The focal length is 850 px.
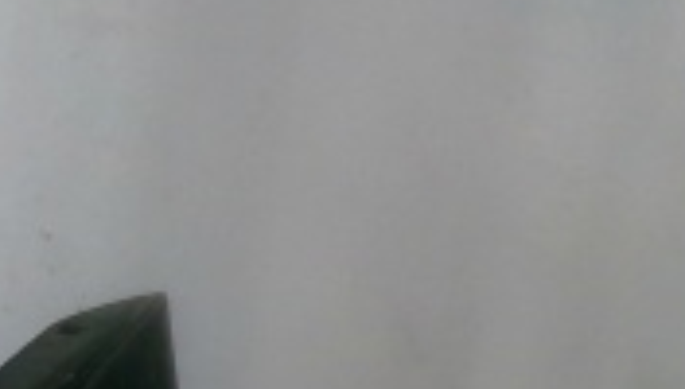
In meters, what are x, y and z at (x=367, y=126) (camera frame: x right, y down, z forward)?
(0.008, -0.020, 0.257)

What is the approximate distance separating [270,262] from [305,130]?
0.04 meters

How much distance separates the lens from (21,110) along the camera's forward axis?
10.62 inches

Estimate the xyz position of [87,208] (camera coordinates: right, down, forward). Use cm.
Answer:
(-7.7, 0.5, 27.1)

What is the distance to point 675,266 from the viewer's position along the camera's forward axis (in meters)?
0.25

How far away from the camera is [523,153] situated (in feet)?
0.83

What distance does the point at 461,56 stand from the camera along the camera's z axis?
25.2 centimetres

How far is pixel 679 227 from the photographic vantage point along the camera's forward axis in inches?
9.76

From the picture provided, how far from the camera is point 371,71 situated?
256 millimetres

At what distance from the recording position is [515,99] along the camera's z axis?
0.25m

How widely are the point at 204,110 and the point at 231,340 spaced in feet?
0.23

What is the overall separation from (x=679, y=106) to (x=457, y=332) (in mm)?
96

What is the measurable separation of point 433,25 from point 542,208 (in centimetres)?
6.3

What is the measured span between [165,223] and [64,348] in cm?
18.6

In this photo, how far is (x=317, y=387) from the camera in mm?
267

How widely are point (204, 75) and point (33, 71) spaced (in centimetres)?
5.1

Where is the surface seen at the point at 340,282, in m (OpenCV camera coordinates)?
(0.000, 0.027, 0.263)

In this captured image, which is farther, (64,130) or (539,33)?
(64,130)

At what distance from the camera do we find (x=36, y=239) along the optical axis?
273mm
